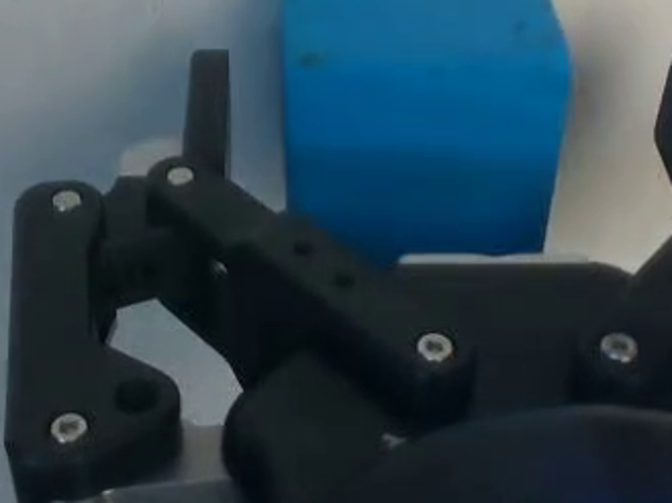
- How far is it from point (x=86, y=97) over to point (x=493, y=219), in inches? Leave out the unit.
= 3.8
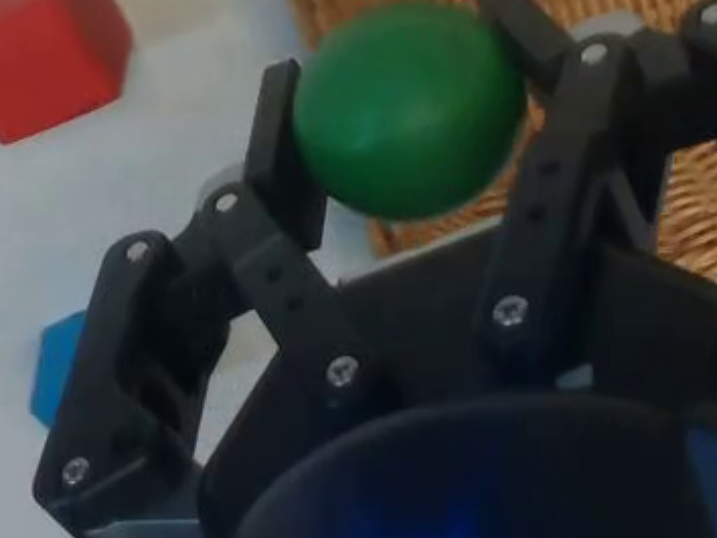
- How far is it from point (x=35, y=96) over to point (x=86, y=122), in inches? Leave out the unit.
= 2.7
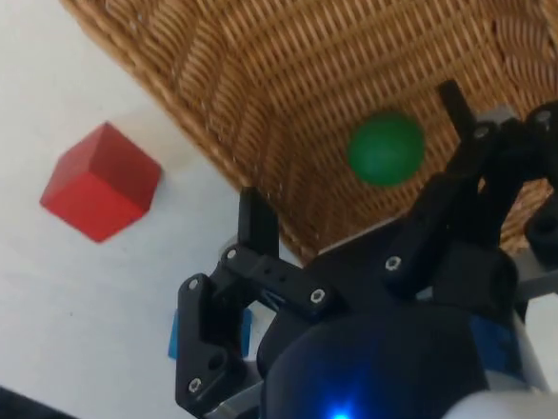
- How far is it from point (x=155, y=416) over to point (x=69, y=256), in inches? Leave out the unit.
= 11.1
